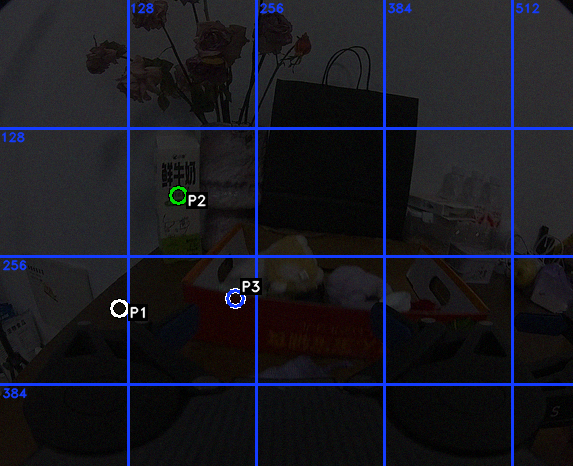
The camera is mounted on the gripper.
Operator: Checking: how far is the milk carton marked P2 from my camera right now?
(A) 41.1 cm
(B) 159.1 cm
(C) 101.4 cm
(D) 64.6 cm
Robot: A
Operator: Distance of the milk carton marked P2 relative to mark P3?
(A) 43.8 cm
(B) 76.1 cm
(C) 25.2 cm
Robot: C
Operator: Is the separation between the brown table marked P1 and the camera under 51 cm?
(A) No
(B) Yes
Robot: B
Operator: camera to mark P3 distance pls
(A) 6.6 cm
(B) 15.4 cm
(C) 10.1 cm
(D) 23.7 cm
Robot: D
